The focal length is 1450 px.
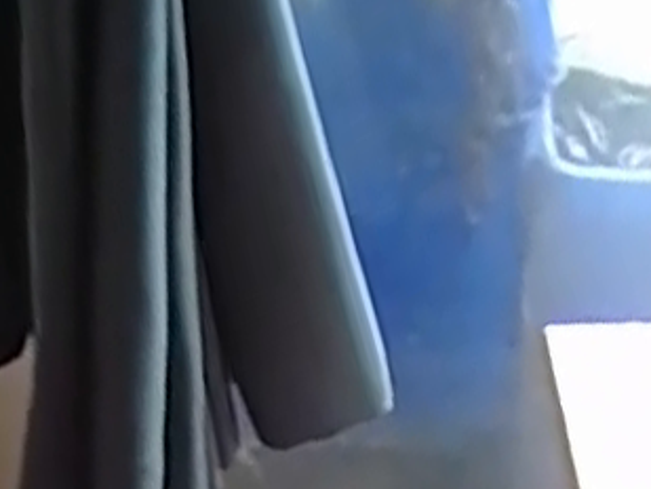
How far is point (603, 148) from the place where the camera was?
1.208 m

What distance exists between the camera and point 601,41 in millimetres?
1345

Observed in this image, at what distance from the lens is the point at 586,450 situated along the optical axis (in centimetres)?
54.8

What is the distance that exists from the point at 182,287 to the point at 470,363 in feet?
1.997

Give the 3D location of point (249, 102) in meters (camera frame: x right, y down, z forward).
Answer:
(-0.030, -0.056, 0.577)

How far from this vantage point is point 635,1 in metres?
1.405

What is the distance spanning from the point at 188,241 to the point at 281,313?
62 mm

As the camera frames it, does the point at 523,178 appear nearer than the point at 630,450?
No

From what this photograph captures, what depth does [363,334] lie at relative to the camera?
26.75 inches

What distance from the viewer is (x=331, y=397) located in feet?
2.315

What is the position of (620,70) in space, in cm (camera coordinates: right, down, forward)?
(28.2, -16.6, 137.5)

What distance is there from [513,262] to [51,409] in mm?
559

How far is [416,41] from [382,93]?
0.175 ft

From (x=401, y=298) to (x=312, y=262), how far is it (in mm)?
463

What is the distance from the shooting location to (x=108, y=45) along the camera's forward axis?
1.728ft

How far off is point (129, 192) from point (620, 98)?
32.93 inches

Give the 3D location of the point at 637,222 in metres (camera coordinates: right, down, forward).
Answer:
(0.265, -0.019, 1.219)

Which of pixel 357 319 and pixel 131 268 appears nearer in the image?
pixel 131 268

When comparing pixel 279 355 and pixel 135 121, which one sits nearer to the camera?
pixel 135 121

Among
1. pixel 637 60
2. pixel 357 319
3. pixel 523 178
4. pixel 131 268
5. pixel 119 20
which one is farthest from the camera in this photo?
pixel 637 60

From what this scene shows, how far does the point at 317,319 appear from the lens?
2.147 ft

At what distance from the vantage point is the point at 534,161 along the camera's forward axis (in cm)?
110.1

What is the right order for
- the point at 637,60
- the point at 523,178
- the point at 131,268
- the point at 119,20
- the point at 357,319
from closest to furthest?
the point at 119,20 → the point at 131,268 → the point at 357,319 → the point at 523,178 → the point at 637,60
